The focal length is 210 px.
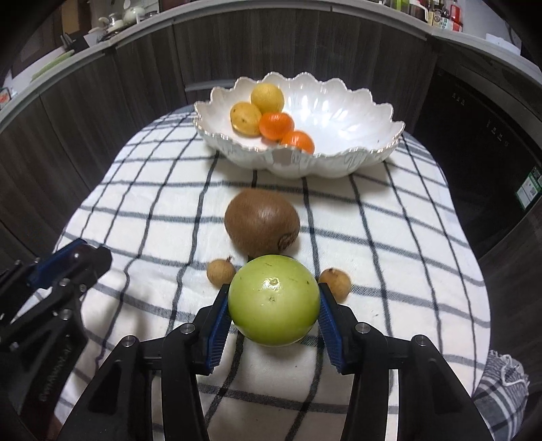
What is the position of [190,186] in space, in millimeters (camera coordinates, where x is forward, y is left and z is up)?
(238, 103, 58)

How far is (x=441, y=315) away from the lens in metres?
0.142

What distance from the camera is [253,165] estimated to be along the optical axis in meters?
0.206

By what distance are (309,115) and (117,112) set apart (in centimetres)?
100.9

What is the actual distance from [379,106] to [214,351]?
360mm

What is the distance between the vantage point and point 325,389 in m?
0.119

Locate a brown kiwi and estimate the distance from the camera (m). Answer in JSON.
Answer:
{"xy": [261, 222], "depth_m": 0.151}

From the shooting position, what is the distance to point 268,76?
31.1cm

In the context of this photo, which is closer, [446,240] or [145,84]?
[446,240]

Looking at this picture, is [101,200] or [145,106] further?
[145,106]

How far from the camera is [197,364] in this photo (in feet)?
0.194

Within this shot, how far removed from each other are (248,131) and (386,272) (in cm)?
24.8

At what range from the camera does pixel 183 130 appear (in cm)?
32.4

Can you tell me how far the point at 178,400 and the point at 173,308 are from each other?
0.128 m

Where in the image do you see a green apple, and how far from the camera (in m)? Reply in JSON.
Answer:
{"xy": [274, 300], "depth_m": 0.084}

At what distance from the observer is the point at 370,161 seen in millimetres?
203

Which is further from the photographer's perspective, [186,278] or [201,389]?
[186,278]

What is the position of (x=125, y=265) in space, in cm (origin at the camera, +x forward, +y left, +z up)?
(17.2, 15.2, -3.2)

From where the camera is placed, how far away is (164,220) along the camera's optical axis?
20.8 cm
